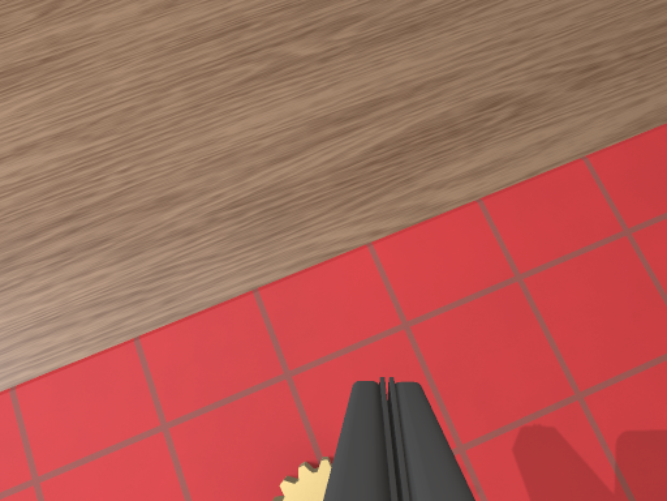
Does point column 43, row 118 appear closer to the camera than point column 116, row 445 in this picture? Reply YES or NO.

NO

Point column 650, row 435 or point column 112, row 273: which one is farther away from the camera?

point column 112, row 273

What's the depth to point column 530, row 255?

262 millimeters

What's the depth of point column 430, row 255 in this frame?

262 millimeters

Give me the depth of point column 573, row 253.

262 millimeters

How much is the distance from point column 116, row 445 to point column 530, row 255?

198 millimeters

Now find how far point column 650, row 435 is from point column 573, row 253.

82 millimeters

